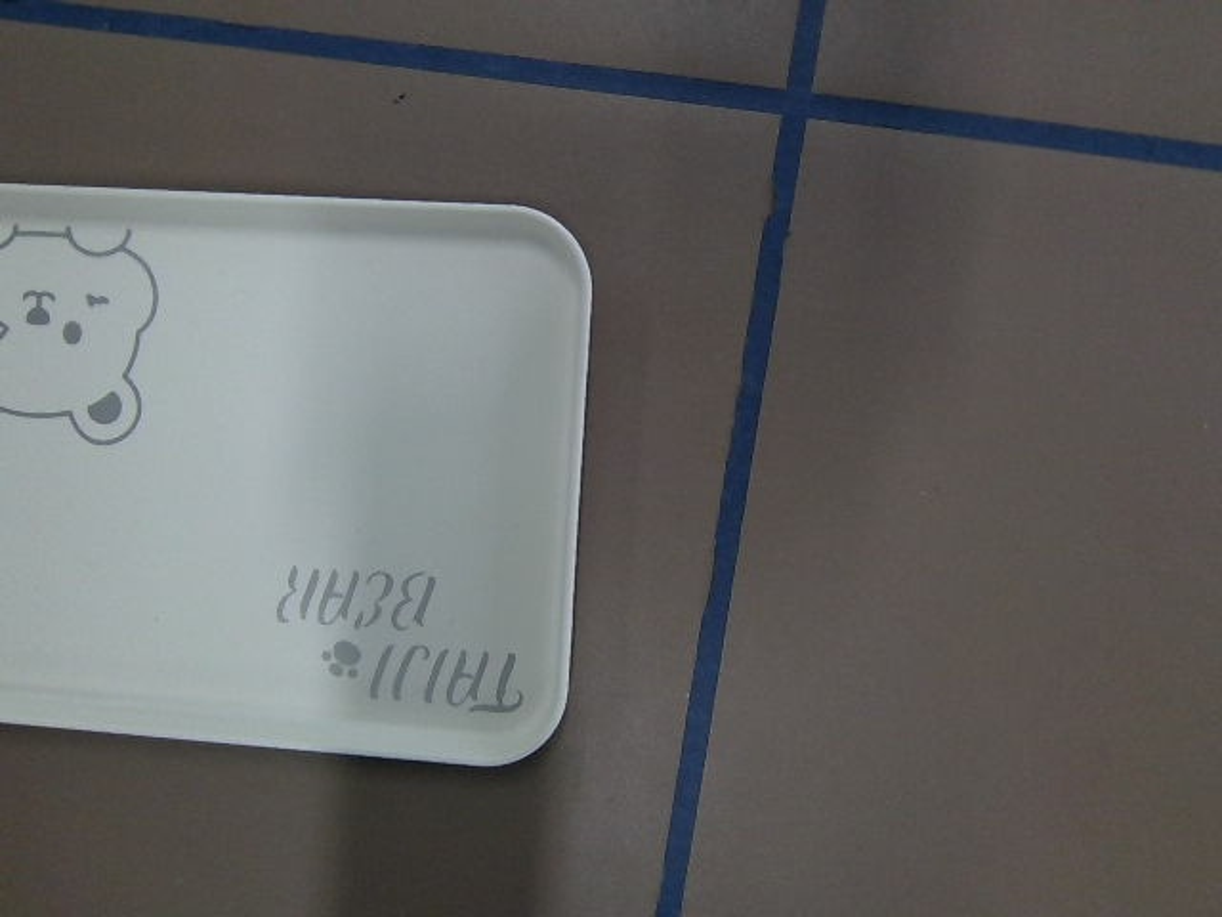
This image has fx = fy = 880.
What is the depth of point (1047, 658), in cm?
35.0
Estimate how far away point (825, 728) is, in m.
0.355
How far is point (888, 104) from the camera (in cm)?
34.8
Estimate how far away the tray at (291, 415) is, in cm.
35.8
